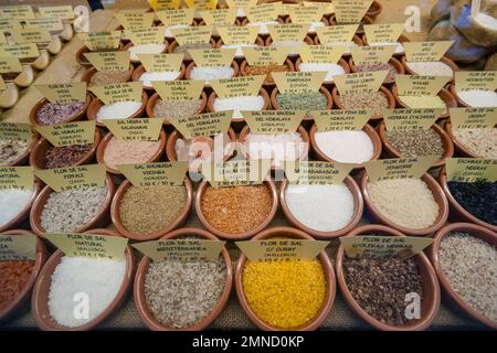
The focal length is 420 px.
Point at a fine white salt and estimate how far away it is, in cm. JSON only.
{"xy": [83, 284], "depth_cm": 61.6}
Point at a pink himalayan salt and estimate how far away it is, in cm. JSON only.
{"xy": [128, 152], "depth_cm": 75.0}
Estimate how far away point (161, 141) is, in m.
0.75
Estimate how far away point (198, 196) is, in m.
0.67
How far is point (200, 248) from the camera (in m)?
0.61
